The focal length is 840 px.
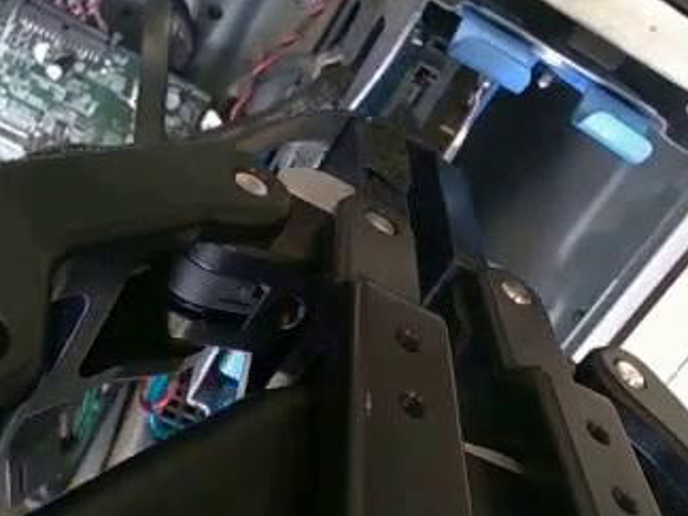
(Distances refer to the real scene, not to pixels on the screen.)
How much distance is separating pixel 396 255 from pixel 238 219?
22mm

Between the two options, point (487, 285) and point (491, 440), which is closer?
point (491, 440)

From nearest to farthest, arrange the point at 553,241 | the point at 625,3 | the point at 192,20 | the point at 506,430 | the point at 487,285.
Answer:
the point at 506,430 < the point at 487,285 < the point at 625,3 < the point at 553,241 < the point at 192,20

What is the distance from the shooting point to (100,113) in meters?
0.308

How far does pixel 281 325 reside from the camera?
4.38 inches

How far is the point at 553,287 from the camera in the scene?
21.4cm

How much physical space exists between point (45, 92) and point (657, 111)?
220mm

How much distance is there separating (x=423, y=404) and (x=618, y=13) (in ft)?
0.310

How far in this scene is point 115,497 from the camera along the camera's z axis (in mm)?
68

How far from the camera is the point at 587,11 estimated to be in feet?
0.479

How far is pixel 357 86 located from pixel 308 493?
0.118 meters

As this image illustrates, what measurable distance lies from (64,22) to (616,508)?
0.263 meters

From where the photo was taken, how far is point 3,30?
0.292m

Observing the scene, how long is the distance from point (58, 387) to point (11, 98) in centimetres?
24.1

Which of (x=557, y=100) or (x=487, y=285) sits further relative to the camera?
(x=557, y=100)

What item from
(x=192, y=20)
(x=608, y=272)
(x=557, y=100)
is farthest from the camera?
(x=192, y=20)

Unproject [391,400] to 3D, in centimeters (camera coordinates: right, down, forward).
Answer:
(0.5, 1.4, 8.2)

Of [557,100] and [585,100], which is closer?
[585,100]

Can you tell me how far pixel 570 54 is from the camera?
163 mm

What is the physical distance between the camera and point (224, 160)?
0.112 m

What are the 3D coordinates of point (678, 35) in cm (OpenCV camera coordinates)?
(6.1, -4.0, 14.8)

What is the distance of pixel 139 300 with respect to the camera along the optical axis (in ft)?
0.343

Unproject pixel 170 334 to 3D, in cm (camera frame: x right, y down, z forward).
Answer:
(-2.1, 0.9, 10.5)
